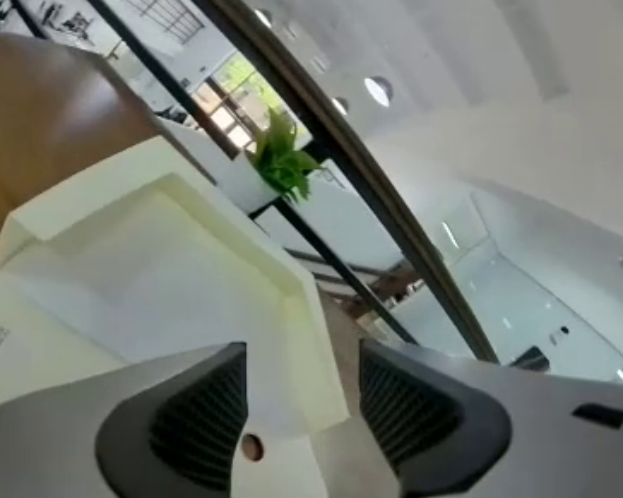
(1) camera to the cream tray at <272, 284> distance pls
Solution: 0.399 meters
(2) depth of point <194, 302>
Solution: 0.253 meters
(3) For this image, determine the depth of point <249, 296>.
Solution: 0.338 meters
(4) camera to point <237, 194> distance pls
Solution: 0.419 meters
